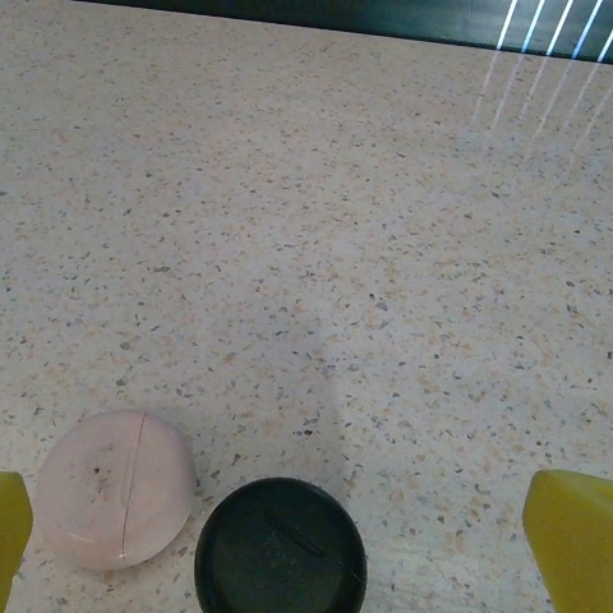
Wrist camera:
[INFO] est. distance the black round disc located at (280, 547) to the pink round disc located at (116, 489): 51mm
[INFO] object width the pink round disc located at (116, 489): 48mm
